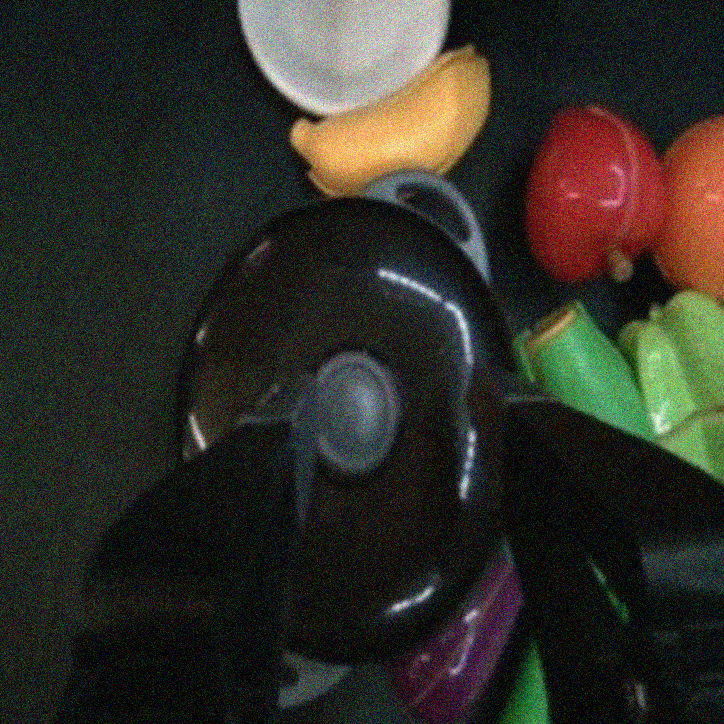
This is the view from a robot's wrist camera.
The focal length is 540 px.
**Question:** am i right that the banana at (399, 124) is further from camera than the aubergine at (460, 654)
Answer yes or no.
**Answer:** yes

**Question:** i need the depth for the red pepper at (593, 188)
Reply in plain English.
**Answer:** 0.201 m.

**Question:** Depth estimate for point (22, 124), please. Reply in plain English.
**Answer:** Looks like 0.241 m.

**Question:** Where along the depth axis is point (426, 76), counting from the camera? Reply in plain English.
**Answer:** It's roughly 0.225 m from the lens.

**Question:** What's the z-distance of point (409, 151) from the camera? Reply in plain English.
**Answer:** Somewhere near 0.218 m.

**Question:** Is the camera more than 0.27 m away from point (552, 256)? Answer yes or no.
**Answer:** no

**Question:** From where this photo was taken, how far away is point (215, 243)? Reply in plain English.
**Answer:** Depth: 0.239 m.

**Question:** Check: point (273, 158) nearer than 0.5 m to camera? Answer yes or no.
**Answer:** yes

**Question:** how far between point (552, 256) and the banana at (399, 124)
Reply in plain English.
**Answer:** roughly 0.075 m

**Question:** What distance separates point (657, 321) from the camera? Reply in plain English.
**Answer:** Its depth is about 0.214 m.

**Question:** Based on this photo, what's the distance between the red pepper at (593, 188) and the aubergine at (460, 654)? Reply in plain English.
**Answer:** approx 0.138 m

